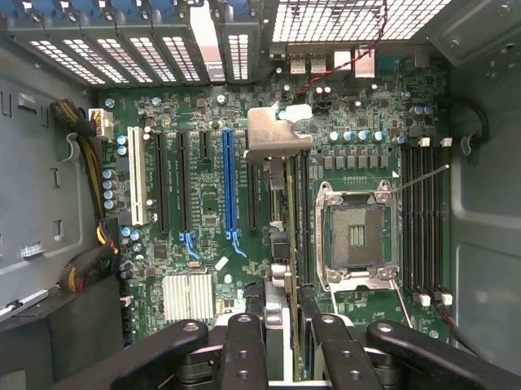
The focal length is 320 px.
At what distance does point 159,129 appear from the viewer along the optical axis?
0.29 m

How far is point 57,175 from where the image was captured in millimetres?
235

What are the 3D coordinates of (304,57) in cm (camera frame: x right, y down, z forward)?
(4.0, -12.4, 27.9)

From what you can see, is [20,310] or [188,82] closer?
[20,310]

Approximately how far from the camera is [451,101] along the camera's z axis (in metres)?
0.29

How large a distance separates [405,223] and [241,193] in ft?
0.51

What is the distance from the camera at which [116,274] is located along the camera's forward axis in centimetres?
27.5

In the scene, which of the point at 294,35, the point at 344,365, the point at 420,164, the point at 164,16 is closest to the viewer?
the point at 344,365

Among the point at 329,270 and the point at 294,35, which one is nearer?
the point at 294,35

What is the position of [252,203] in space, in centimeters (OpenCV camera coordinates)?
(-0.6, 0.4, 29.2)

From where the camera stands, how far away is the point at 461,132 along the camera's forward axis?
0.29 meters

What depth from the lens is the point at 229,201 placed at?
288mm

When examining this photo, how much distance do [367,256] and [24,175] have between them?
27.6 cm

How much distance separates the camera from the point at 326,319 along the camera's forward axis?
0.368 feet

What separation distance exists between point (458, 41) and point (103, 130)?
281mm

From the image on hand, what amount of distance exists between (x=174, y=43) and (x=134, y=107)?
10.3 cm

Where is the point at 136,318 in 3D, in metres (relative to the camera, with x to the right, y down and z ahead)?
(-0.114, 0.111, 0.295)

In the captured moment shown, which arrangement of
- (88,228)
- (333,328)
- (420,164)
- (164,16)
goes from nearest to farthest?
1. (333,328)
2. (164,16)
3. (88,228)
4. (420,164)

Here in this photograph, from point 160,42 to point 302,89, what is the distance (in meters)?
0.12

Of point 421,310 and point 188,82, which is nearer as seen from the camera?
point 188,82

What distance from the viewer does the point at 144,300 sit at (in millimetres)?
295

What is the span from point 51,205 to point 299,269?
207 millimetres

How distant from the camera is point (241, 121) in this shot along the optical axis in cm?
29.3
